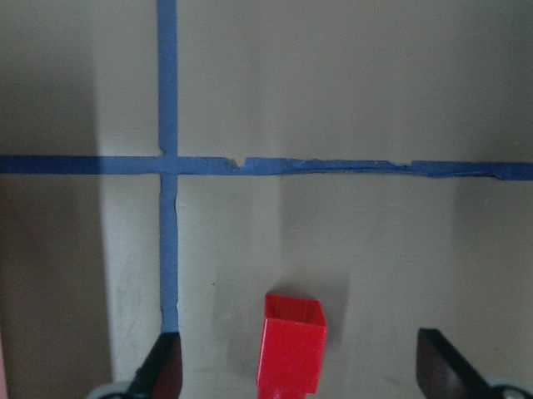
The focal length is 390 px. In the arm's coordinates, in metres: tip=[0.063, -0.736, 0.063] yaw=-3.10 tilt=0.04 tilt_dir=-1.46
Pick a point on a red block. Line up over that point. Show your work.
Red block: pixel (293, 342)
Going straight down, the gripper lands at: (290, 301)
Gap right in the picture ≈ -0.001 m
Gap up in the picture ≈ -0.014 m
Picture right, in the arm's axes = (cos(yaw), sin(yaw)) = (cos(-3.10), sin(-3.10)) = (-0.999, -0.042)
Picture up, in the arm's axes = (-sin(yaw), cos(yaw)) = (0.042, -0.999)
Move = gap right * picture right + gap up * picture up = -0.001 * (-0.999, -0.042) + (-0.014) * (0.042, -0.999) = (0.000, 0.014) m
New position = tip + move = (0.063, -0.736) + (0.000, 0.014) = (0.063, -0.722) m
Length of the move = sqrt(0.000^2 + 0.014^2) = 0.014 m
Already lined up (within 0.02 m)? 0.014 < 0.02, so yes
